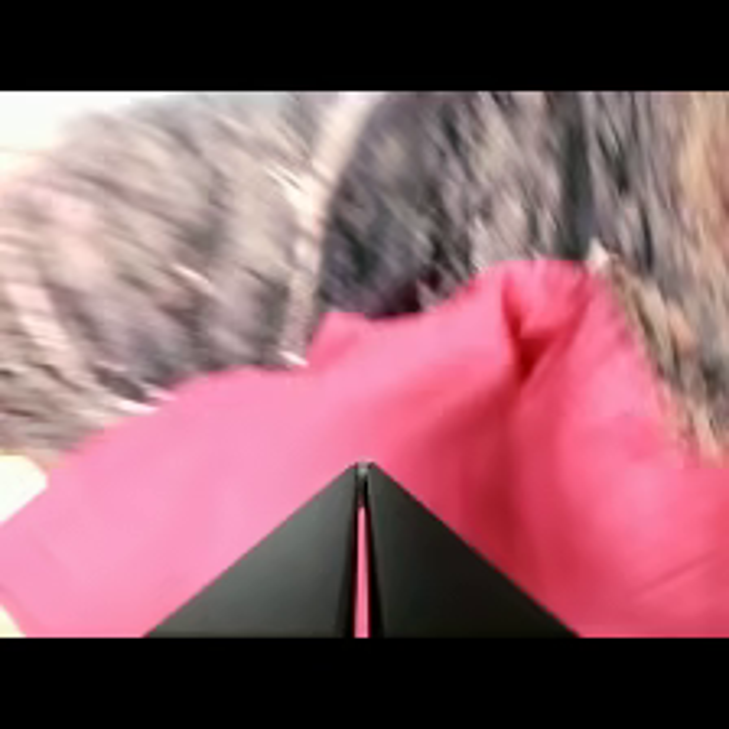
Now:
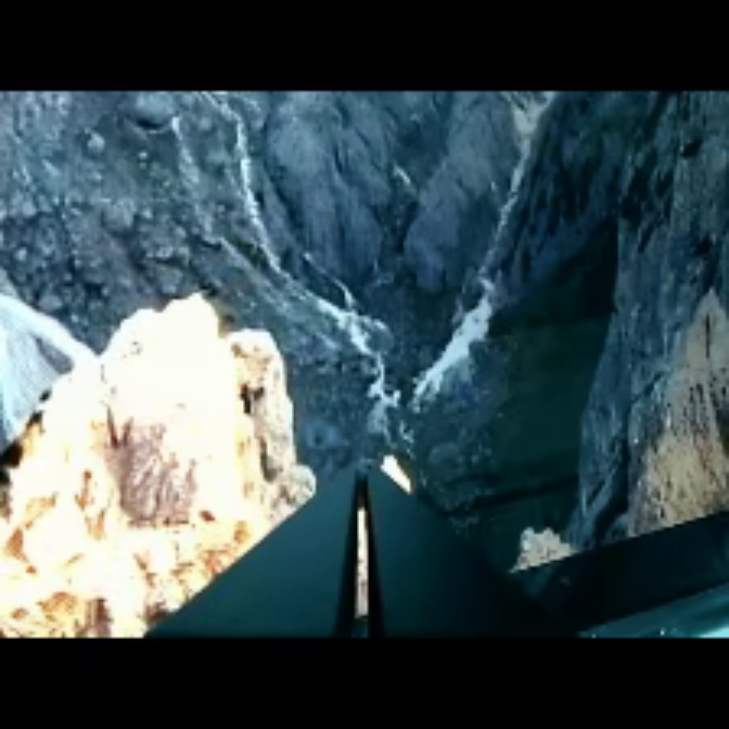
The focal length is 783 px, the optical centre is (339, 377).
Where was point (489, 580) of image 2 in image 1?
on the gripper
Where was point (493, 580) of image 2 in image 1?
on the gripper
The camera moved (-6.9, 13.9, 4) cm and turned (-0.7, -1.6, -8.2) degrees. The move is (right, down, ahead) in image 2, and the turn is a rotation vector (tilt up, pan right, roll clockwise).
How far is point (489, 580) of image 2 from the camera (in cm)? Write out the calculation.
Match in image 1: it moves with the camera, so can't triangulate
Depth by eye ≈ 12.6 cm
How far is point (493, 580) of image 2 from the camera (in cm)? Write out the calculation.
Match in image 1: it moves with the camera, so can't triangulate
Depth by eye ≈ 12.6 cm
